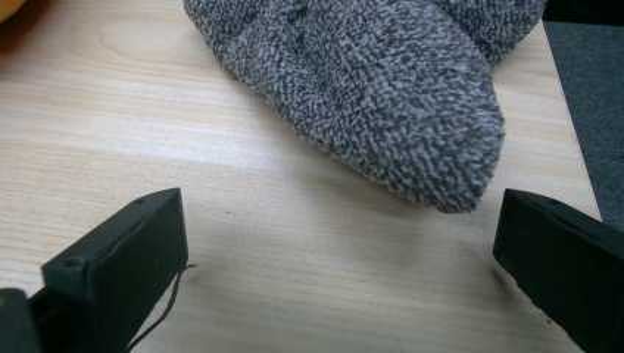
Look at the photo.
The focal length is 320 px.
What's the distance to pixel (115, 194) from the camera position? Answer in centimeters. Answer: About 11.4 cm.
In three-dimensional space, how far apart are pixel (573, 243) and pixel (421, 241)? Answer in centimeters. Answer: About 4.5 cm.
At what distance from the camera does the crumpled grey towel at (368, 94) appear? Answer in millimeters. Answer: About 83 mm.
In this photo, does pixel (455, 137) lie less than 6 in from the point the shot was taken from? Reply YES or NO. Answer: YES.
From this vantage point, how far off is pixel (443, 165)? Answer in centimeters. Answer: About 7.5 cm.
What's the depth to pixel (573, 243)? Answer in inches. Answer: About 2.4 in.
